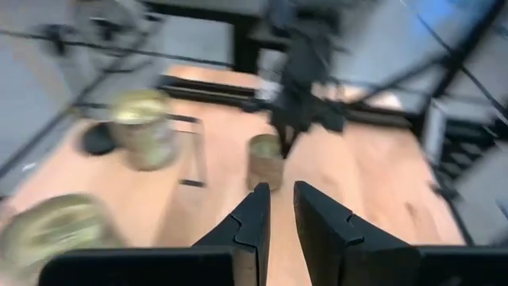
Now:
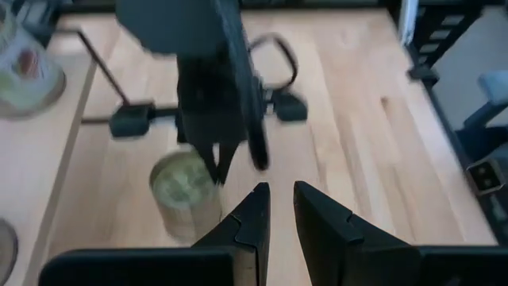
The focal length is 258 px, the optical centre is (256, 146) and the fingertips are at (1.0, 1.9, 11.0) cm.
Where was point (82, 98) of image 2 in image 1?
[182, 166]
